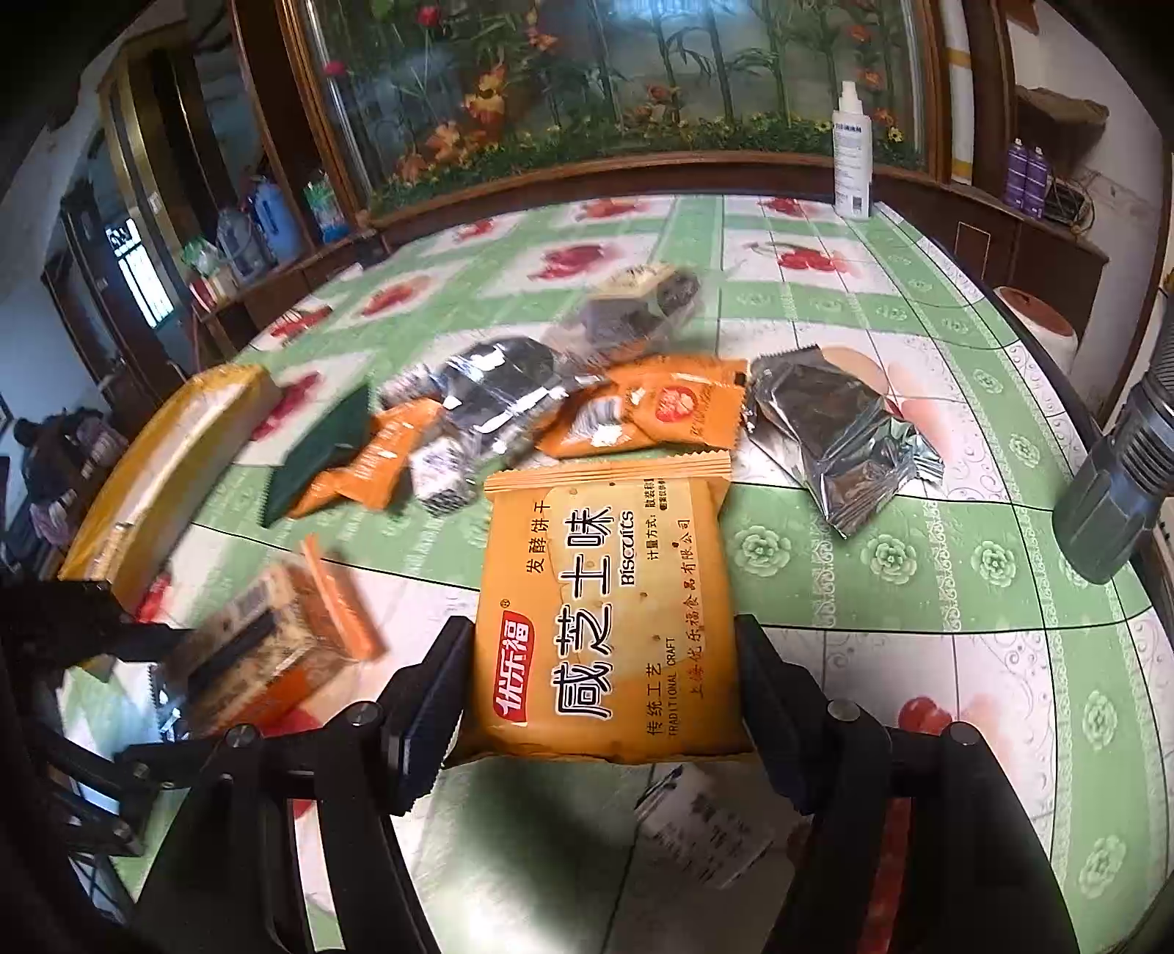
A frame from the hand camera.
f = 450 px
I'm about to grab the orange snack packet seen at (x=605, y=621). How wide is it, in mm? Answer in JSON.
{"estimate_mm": 64}
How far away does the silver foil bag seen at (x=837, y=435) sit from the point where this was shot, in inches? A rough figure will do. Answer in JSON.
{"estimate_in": 6}
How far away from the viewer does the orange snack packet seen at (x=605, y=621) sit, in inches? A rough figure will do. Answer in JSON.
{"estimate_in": 4}
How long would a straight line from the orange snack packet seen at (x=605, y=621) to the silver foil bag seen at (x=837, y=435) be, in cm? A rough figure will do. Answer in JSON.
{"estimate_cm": 10}
